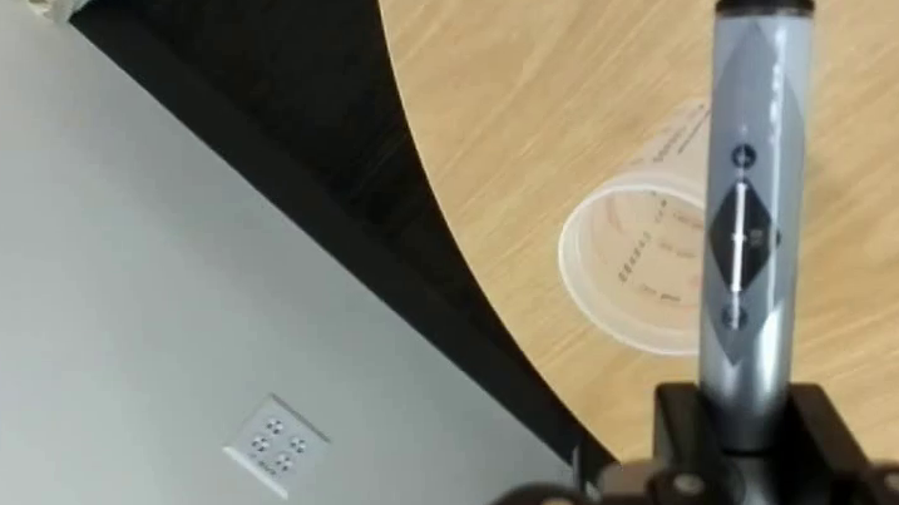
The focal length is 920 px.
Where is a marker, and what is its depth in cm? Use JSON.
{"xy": [757, 178], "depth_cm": 15.0}
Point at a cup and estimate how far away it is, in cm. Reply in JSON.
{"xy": [631, 266], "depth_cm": 44.5}
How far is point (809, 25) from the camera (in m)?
0.15
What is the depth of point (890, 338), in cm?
51.6
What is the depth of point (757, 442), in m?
0.16
